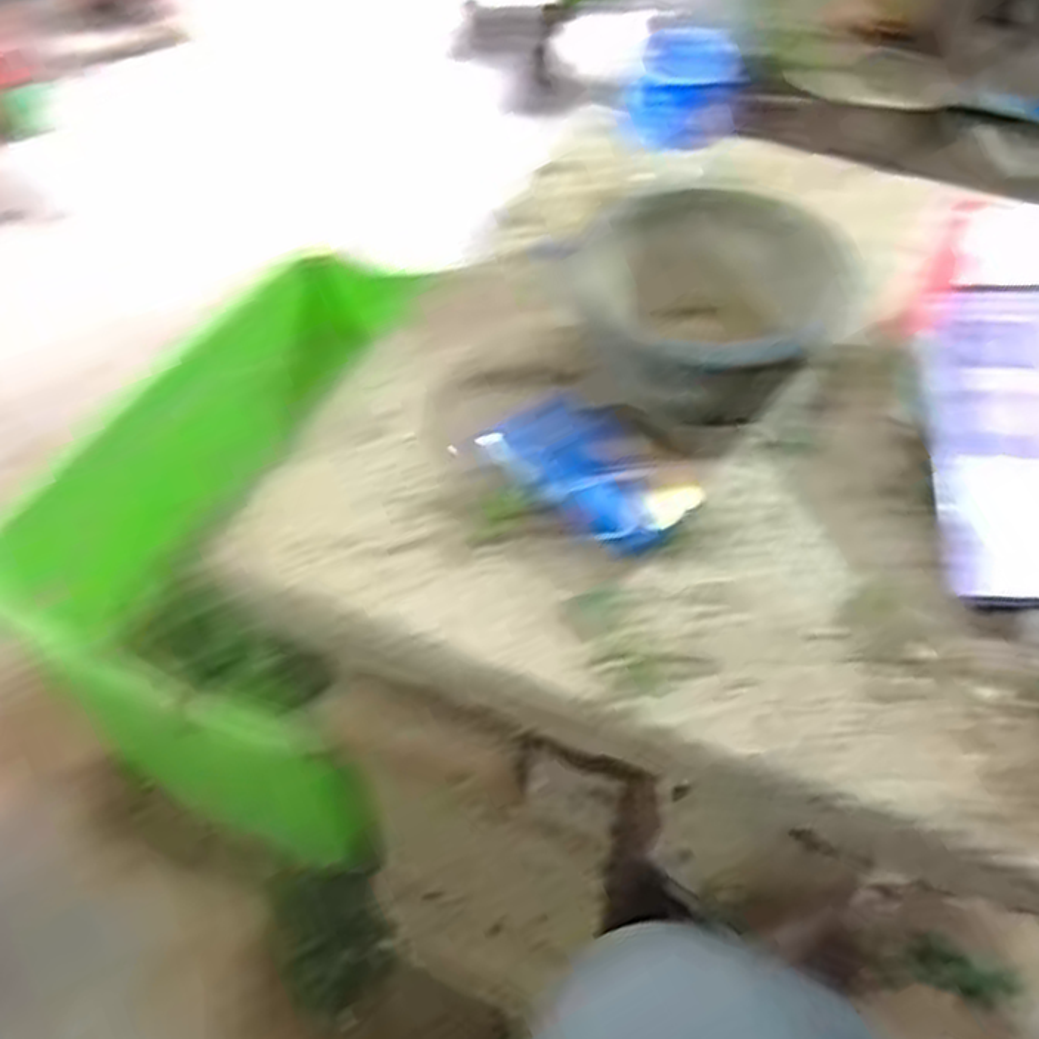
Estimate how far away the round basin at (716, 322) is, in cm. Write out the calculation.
Opposite edges: (570, 288), (860, 288)
True span: about 16.5 cm
Span in the image = 860 - 570 = 290 px
Focal length: about 1130 px
Distance from the camera = focal length * true span / span in the image = 1130 * 16.5 / 290 = 64.3 cm
